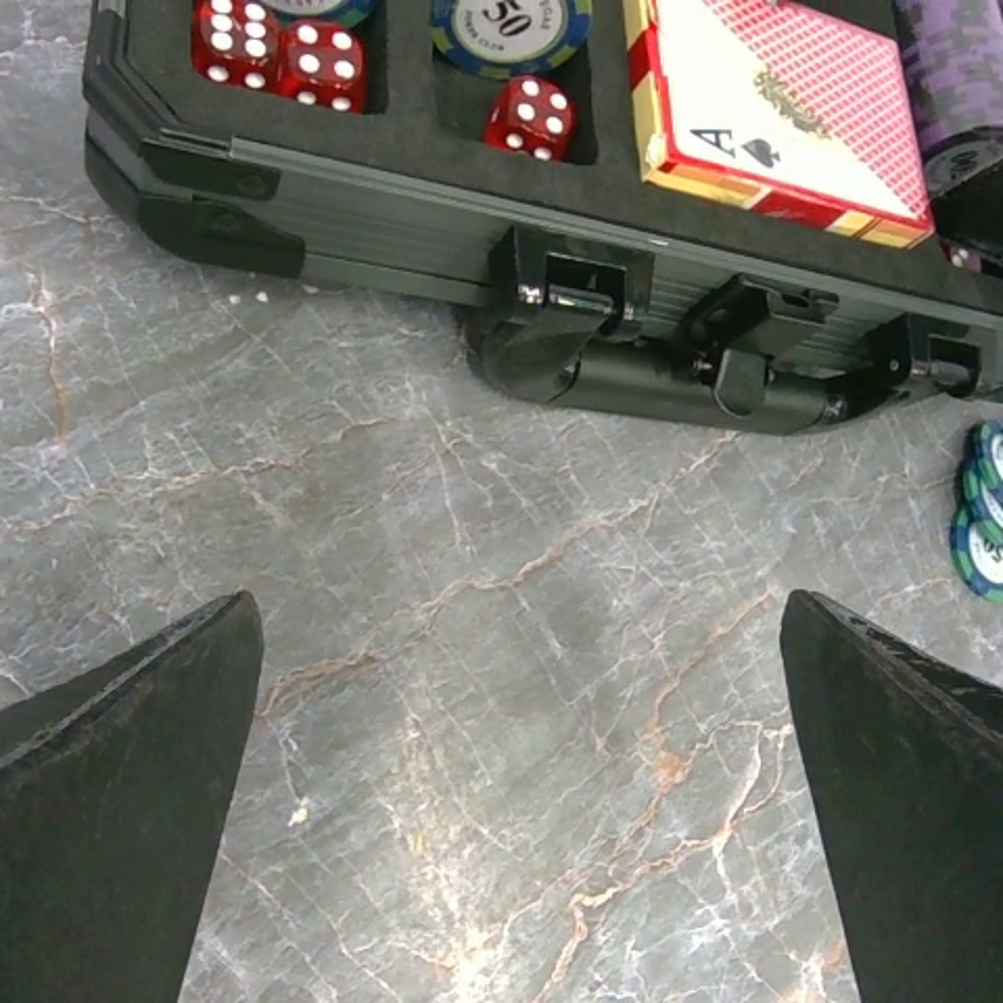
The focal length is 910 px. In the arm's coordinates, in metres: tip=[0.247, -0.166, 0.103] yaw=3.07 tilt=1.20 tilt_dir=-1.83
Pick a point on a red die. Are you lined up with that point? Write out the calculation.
Red die: at (533, 109)
Going straight down, the gripper lands at: (372, 669)
Offset right in the image ≈ 0.017 m
Offset up in the image ≈ 0.128 m
Image right, in the arm's axes = (cos(yaw), sin(yaw)) = (cos(3.07), sin(3.07)) = (-0.997, 0.072)
Image up, in the arm's axes = (-sin(yaw), cos(yaw)) = (-0.072, -0.997)
Move = offset right · image right + offset up · image up = 0.017 · (-0.997, 0.072) + 0.128 · (-0.072, -0.997) = (-0.026, -0.126) m
New position = tip + move = (0.247, -0.166) + (-0.026, -0.126) = (0.221, -0.292) m
Distance to move = √((-0.026)² + (-0.126)²) = 0.129 m
Lined up (within 0.02 m)? 0.129 ≥ 0.02, so no
